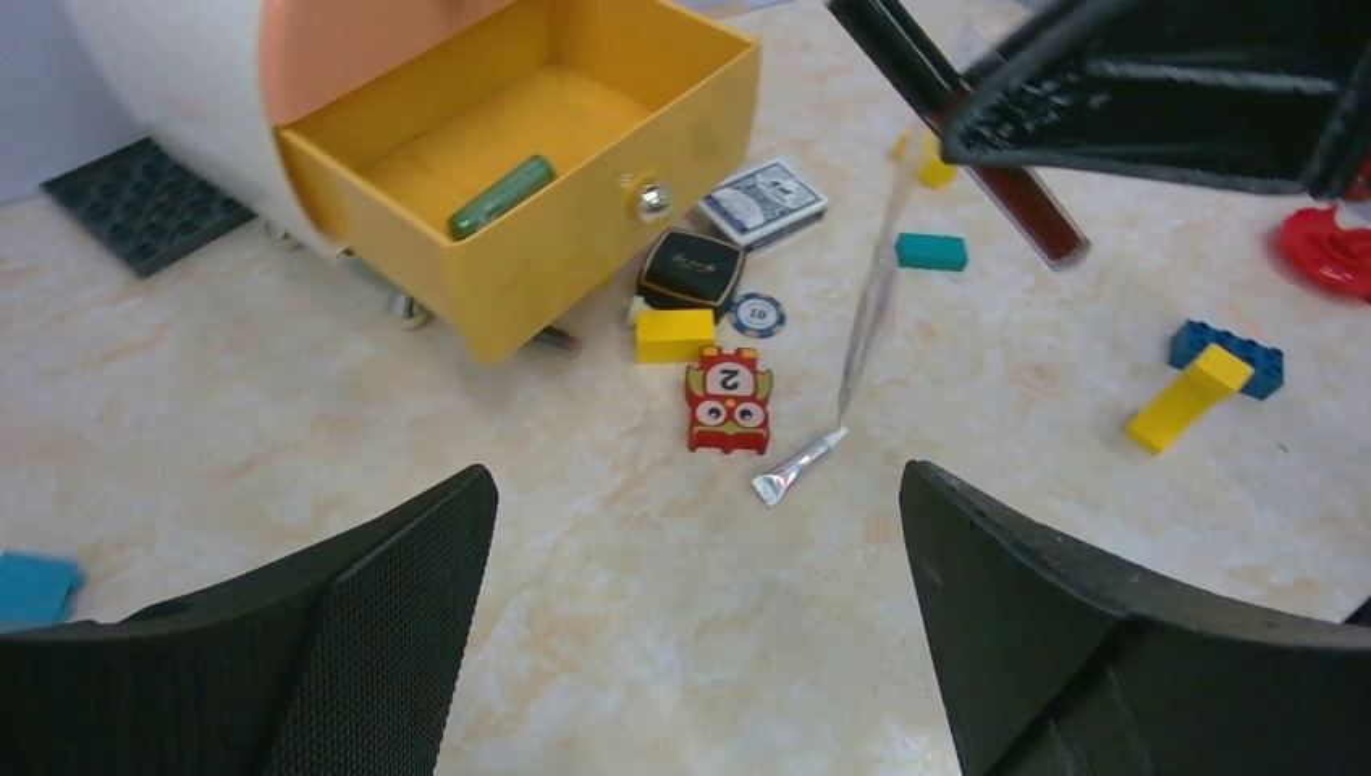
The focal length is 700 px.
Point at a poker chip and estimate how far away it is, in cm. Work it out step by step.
Position in the image: (754, 314)
Edges: (729, 309), (784, 322)
Span in pixels = √((784 − 729)² + (322 − 309)²) = 57 px
Physical span ≈ 3.9 cm
Depth = focal length × physical span / span in pixels = 700 × 3.9 / 57 = 47.9 cm
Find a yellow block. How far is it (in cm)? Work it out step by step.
Position in the image: (1216, 375)
Edges: (1143, 447), (1235, 356)
Span in pixels = √((1235 − 1143)² + (447 − 356)²) = 129 px
Physical span ≈ 7.7 cm
Depth = focal length × physical span / span in pixels = 700 × 7.7 / 129 = 41.8 cm
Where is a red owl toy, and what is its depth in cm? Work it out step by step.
Position in the image: (726, 383)
Edges: (687, 400), (767, 400)
Span in pixels = 767 − 687 = 80 px
Physical span ≈ 4.9 cm
Depth = focal length × physical span / span in pixels = 700 × 4.9 / 80 = 42.9 cm
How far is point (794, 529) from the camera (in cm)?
40.3
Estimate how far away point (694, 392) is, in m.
0.432
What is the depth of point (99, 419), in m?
0.418
